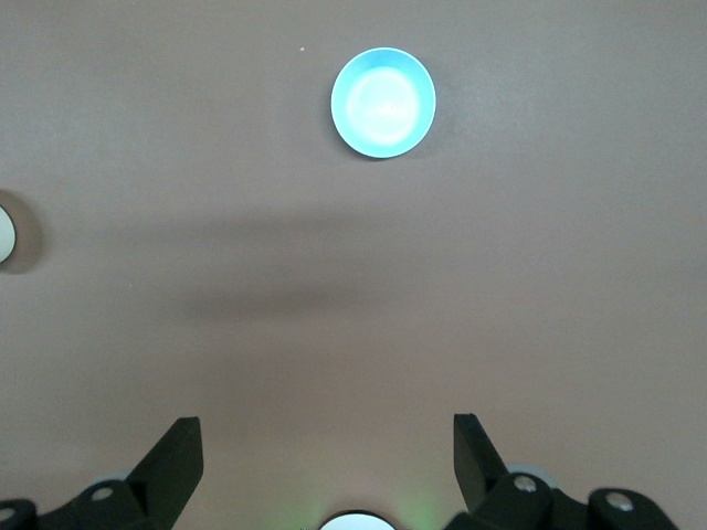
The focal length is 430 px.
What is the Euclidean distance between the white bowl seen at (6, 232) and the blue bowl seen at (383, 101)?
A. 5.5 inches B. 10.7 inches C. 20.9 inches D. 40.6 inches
C

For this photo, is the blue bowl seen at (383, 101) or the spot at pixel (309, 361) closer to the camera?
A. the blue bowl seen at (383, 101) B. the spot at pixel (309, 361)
A

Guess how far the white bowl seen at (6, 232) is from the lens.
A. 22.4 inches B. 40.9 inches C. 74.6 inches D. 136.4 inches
A

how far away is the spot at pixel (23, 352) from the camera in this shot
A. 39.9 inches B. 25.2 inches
B

